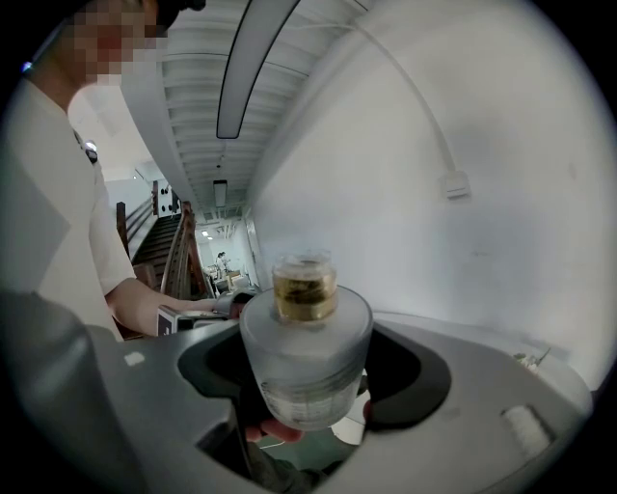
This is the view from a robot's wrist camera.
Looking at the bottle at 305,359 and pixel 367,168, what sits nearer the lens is the bottle at 305,359.
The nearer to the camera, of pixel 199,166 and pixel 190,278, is pixel 199,166.
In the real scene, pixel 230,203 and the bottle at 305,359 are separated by 4.05 meters, point to point.
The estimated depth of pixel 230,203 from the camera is 3.40 meters.
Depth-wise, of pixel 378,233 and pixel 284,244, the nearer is pixel 378,233.
